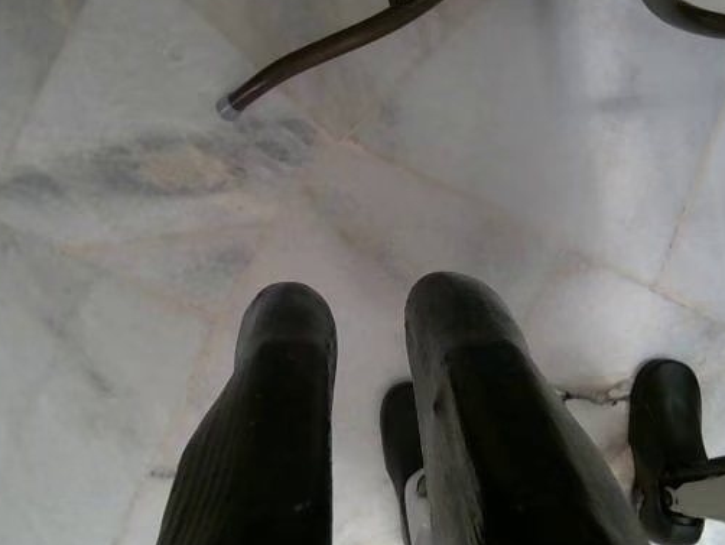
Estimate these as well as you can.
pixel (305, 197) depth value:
67.2 cm
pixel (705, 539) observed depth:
65.2 cm
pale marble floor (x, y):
(35, 227)
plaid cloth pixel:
not visible
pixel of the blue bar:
not in view
